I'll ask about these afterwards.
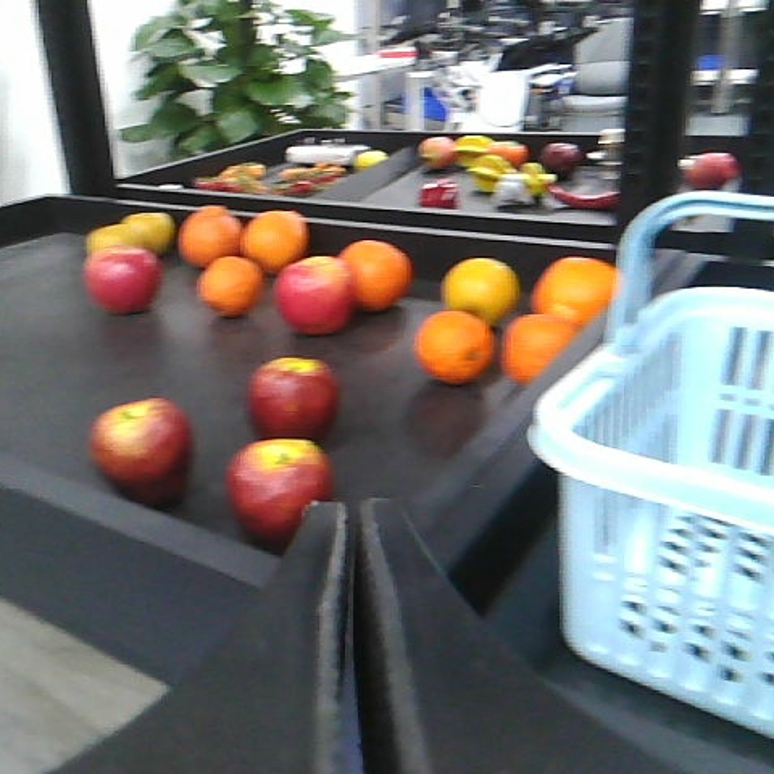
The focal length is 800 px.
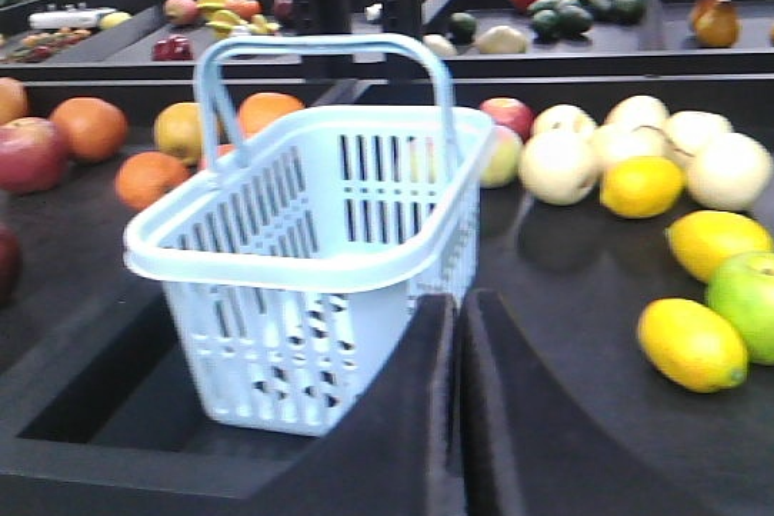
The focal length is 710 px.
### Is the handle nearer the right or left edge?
left

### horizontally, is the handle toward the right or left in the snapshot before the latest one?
right

